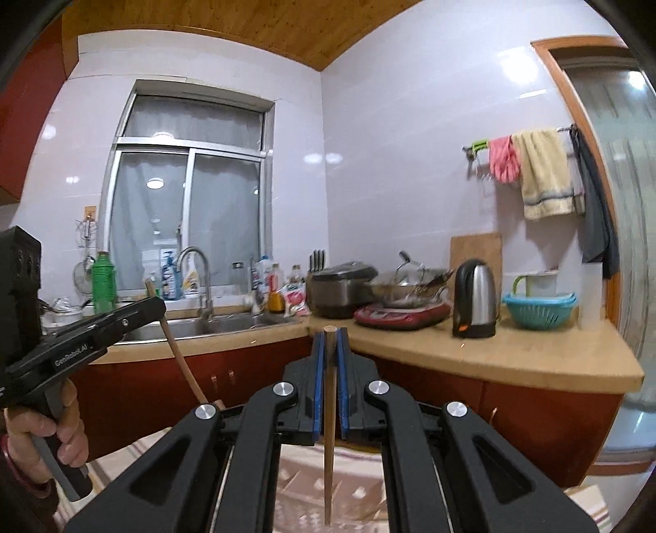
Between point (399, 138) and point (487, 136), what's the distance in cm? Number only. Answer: 54.0
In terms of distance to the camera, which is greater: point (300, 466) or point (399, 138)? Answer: point (399, 138)
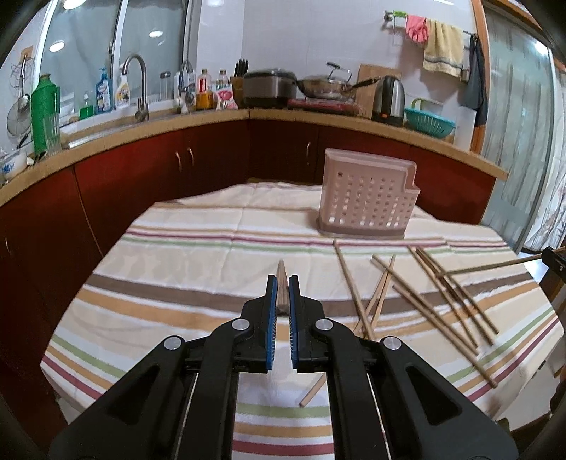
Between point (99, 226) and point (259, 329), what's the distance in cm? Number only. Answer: 69.9
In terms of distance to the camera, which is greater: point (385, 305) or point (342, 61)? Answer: point (342, 61)
